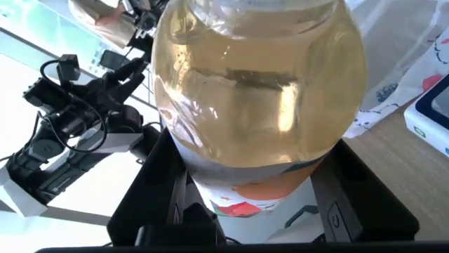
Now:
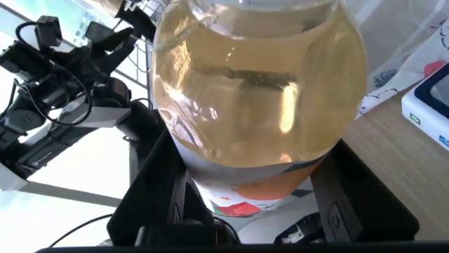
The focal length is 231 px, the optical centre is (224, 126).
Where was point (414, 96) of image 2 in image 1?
[415, 110]
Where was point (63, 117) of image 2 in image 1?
[80, 144]
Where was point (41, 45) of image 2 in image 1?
[61, 80]
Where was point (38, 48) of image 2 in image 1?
[59, 83]
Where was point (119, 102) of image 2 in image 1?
[132, 128]
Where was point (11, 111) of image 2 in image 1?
[34, 141]
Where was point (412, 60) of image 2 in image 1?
[410, 75]
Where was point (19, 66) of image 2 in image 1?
[42, 100]
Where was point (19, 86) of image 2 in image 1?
[42, 118]
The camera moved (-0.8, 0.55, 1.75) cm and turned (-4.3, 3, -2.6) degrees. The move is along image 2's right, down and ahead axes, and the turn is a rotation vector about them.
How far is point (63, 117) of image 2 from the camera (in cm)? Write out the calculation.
Same point in image 1: (80, 144)
Lens distortion: small
With the camera's turn undone = (80, 144) rotated by (4.3, -3, 2.6) degrees = (63, 120)
Parallax in y = 120 - 117 = 3 px, too small to triangulate
Depth by eye ≈ 44.3 cm
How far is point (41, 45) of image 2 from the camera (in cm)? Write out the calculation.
Same point in image 1: (61, 80)
Lens distortion: small
With the camera's turn undone = (61, 80) rotated by (4.3, -3, 2.6) degrees = (41, 51)
Parallax in y = 51 - 45 = 6 px, too small to triangulate
Depth by eye ≈ 38.9 cm
